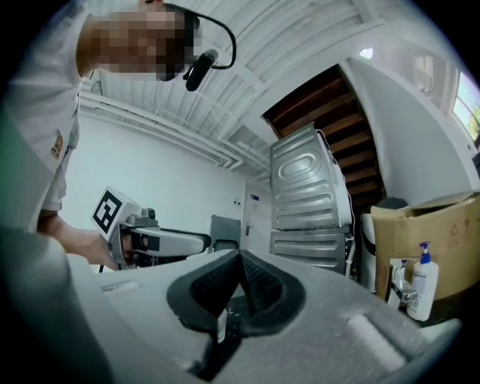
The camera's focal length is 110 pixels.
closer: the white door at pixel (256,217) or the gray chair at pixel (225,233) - The gray chair.
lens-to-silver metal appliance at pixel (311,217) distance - 62 centimeters.
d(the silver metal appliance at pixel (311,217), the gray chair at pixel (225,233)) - 163 centimeters.
